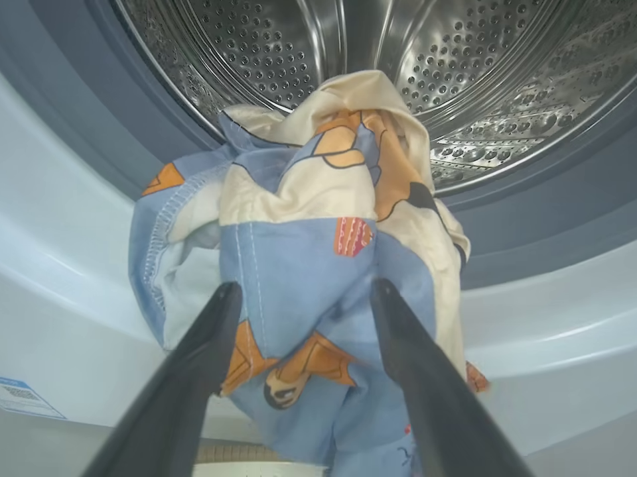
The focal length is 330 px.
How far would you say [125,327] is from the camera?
0.199 m

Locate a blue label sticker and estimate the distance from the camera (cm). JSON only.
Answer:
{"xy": [6, 392], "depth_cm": 26.1}

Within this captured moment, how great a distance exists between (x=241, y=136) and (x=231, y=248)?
0.290 feet

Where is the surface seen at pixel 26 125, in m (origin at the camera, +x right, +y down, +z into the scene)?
(-0.125, -0.048, 0.132)

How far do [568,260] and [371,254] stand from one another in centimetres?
12.1

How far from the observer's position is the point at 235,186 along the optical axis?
0.146 m

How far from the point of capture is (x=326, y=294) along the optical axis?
139 millimetres

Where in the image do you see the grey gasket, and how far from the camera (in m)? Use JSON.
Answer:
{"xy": [90, 112], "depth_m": 0.130}

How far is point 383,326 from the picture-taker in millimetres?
88

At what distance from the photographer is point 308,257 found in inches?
5.54

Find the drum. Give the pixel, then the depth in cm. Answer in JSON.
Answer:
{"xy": [422, 59], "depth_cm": 41.8}

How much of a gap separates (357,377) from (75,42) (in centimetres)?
18.2

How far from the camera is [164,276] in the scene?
0.537 ft

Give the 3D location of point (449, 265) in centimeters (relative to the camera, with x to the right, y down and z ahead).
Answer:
(6.2, 1.3, 15.5)

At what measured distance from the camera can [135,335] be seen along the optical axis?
0.203m

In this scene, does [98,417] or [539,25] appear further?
[539,25]

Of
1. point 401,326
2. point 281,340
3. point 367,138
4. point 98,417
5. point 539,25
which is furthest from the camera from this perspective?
point 539,25

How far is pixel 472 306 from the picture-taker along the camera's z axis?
0.683ft

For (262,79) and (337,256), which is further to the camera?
(262,79)

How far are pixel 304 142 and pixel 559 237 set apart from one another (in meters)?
0.144
